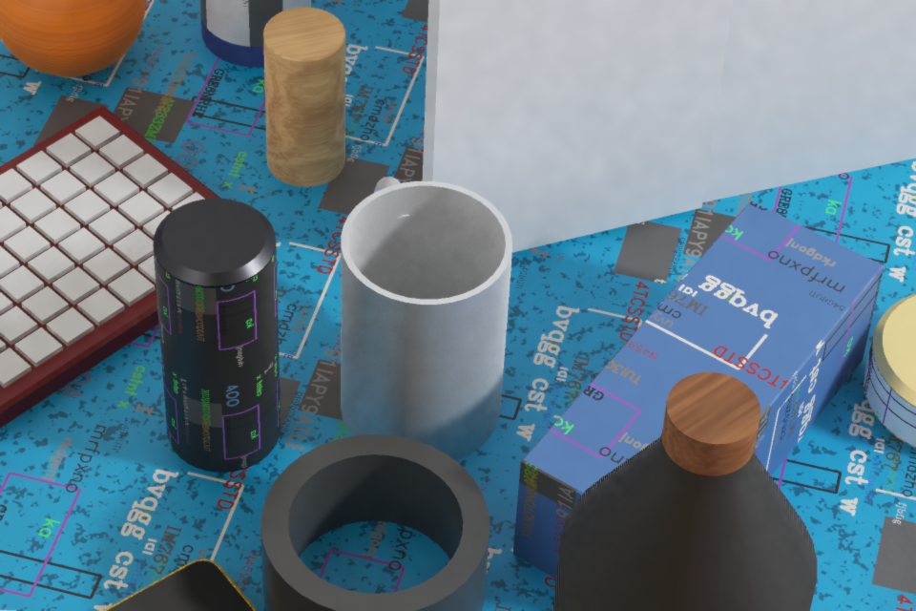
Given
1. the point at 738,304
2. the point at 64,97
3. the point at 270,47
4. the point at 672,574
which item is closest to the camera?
the point at 672,574

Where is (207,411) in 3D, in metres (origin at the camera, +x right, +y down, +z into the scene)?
(-0.113, 0.048, 1.143)

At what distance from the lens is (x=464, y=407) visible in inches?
45.76

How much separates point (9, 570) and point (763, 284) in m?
0.37

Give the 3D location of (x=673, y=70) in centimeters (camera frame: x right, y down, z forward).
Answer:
(10.3, -11.3, 122.2)

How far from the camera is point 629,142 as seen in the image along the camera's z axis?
49.15 inches

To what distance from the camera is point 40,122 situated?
133.3 centimetres

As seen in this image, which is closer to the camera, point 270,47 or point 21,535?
point 21,535

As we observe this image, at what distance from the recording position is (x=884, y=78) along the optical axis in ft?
4.22

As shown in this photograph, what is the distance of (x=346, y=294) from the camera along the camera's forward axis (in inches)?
44.60

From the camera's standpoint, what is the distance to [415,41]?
138.7 centimetres

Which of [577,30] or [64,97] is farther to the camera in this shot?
[64,97]

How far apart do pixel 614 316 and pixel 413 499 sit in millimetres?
168

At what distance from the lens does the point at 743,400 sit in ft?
2.65

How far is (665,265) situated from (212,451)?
261 millimetres

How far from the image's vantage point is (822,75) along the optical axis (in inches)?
49.95

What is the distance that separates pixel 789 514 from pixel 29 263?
514 millimetres
